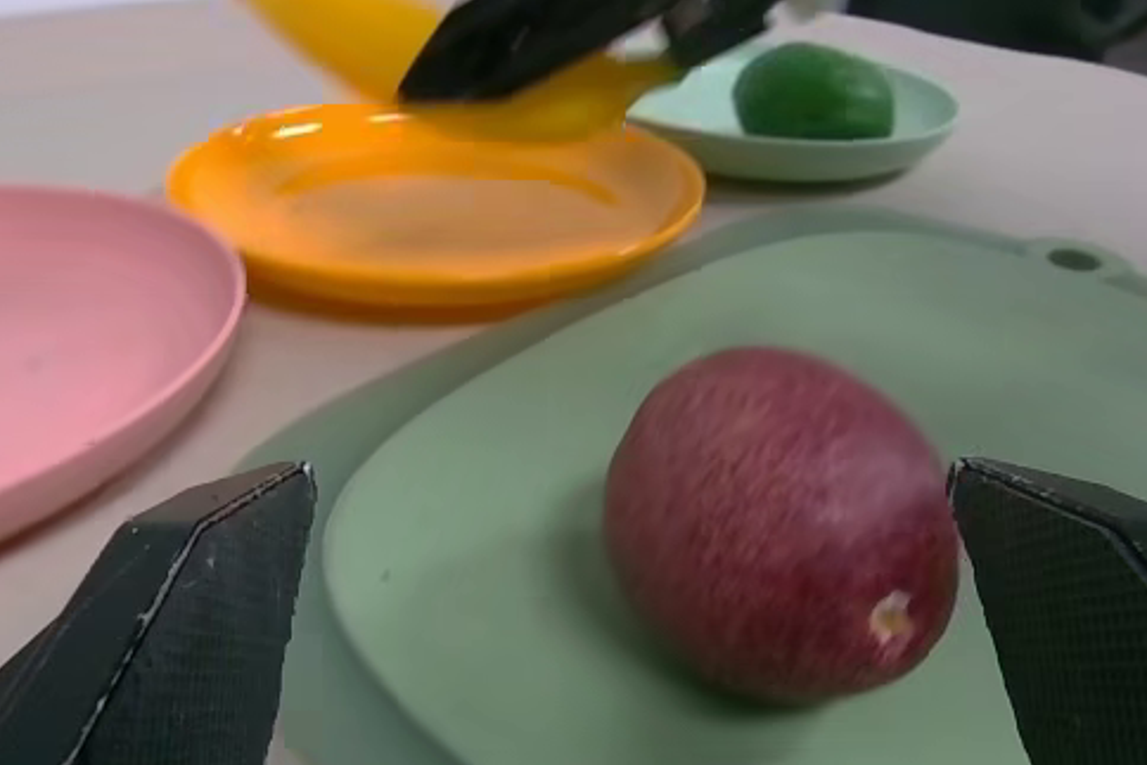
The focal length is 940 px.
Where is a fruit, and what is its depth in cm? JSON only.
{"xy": [778, 526], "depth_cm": 13.7}
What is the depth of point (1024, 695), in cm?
8.8
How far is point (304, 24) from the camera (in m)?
0.260
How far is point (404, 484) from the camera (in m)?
0.218
